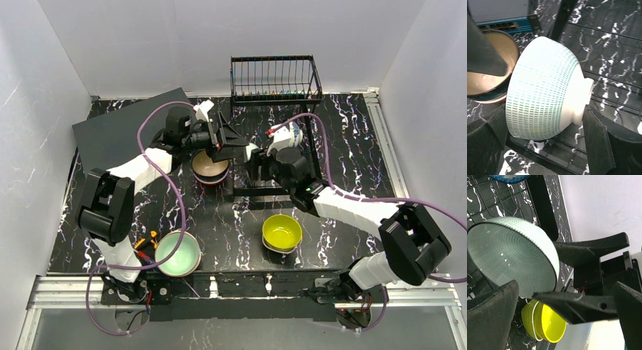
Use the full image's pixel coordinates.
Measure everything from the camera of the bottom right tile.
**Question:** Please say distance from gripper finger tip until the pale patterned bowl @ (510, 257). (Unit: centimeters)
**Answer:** Approx. 8.4 centimetres.

